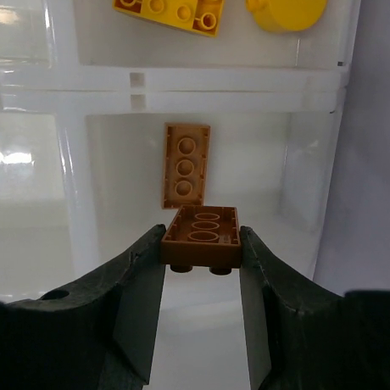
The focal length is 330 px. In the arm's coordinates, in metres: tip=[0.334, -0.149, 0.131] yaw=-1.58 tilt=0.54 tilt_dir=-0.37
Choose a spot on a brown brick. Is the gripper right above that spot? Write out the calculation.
Brown brick: pixel (202, 248)
Going straight down, the gripper lands at: (201, 232)
Offset right in the picture ≈ -0.002 m
Offset up in the picture ≈ 0.004 m
Picture right, in the arm's axes = (cos(yaw), sin(yaw)) = (cos(-1.58), sin(-1.58)) = (-0.009, -1.000)
Picture up, in the arm's axes = (-sin(yaw), cos(yaw)) = (1.000, -0.009)
Move = offset right * picture right + offset up * picture up = -0.002 * (-0.009, -1.000) + 0.004 * (1.000, -0.009) = (0.004, 0.002) m
New position = tip + move = (0.334, -0.149) + (0.004, 0.002) = (0.338, -0.147) m
Distance to move = sqrt(0.004^2 + 0.002^2) = 0.004 m
Lined up (within 0.02 m)? 0.004 < 0.02, so yes
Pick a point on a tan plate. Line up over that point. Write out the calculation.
Tan plate: pixel (186, 165)
Going straight down, the gripper lands at: (201, 232)
Offset right in the picture ≈ 0.006 m (measured in the arm's xy plane; from this camera angle, the point appears left of the landing spot)
Offset up in the picture ≈ -0.001 m
Picture right, in the arm's axes = (cos(yaw), sin(yaw)) = (cos(-1.58), sin(-1.58)) = (-0.009, -1.000)
Picture up, in the arm's axes = (-sin(yaw), cos(yaw)) = (1.000, -0.009)
Move = offset right * picture right + offset up * picture up = 0.006 * (-0.009, -1.000) + (-0.001) * (1.000, -0.009) = (-0.001, -0.006) m
New position = tip + move = (0.334, -0.149) + (-0.001, -0.006) = (0.333, -0.155) m
Distance to move = sqrt((-0.001)^2 + (-0.006)^2) = 0.006 m
Lined up to begin with (within 0.02 m)? 0.006 < 0.02, so yes
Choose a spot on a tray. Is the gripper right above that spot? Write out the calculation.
Tray: pixel (191, 79)
Going straight down, the gripper lands at: (201, 232)
Offset right in the picture ≈ 0.002 m
Offset up in the picture ≈ 0.064 m
Picture right, in the arm's axes = (cos(yaw), sin(yaw)) = (cos(-1.58), sin(-1.58)) = (-0.009, -1.000)
Picture up, in the arm's axes = (-sin(yaw), cos(yaw)) = (1.000, -0.009)
Move = offset right * picture right + offset up * picture up = 0.002 * (-0.009, -1.000) + 0.064 * (1.000, -0.009) = (0.064, -0.003) m
New position = tip + move = (0.334, -0.149) + (0.064, -0.003) = (0.398, -0.152) m
Distance to move = sqrt(0.064^2 + (-0.003)^2) = 0.064 m
Lined up (within 0.02 m)? 0.064 >= 0.02, so no
